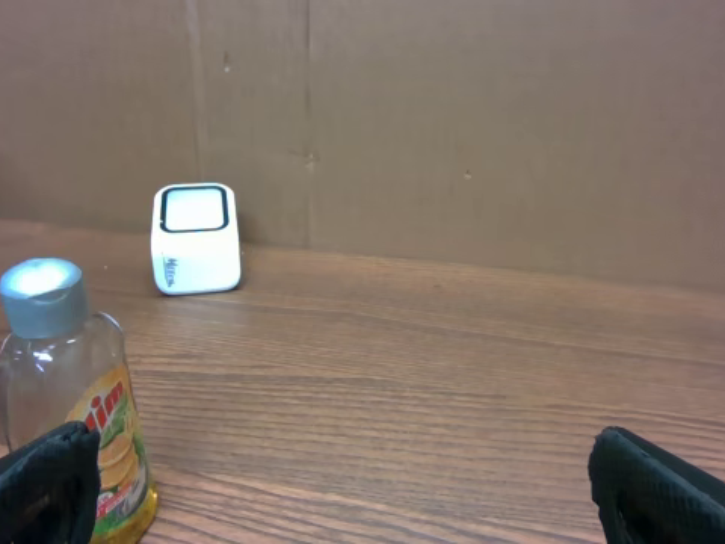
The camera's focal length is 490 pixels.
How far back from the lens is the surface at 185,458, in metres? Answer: 0.325 m
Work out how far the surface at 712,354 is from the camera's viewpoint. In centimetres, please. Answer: 46.5 cm
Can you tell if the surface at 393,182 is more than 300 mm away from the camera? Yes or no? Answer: yes
